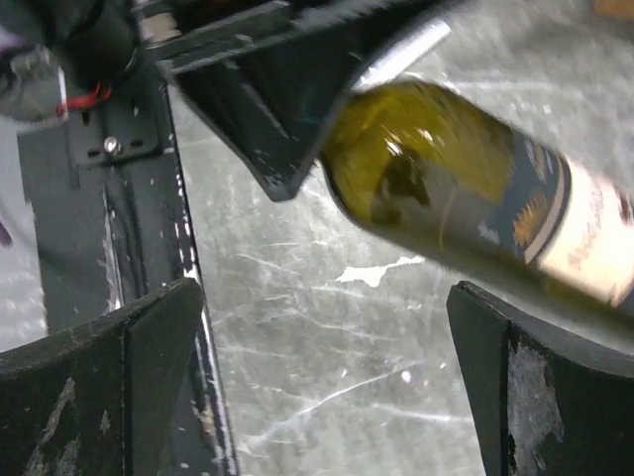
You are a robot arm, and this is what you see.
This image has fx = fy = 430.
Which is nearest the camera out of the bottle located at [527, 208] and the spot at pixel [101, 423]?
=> the spot at pixel [101, 423]
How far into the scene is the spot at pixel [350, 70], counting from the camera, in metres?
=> about 0.147 m
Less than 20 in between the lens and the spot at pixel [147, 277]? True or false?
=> true
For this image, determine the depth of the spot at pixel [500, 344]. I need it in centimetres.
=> about 9.7 cm
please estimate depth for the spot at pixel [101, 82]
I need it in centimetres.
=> about 36.9 cm
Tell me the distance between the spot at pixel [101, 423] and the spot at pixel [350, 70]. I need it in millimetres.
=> about 125 mm
